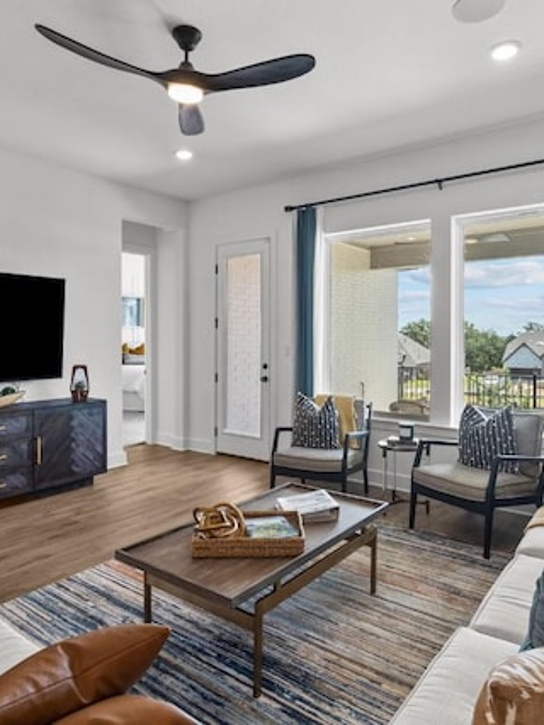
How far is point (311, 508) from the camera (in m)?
2.664
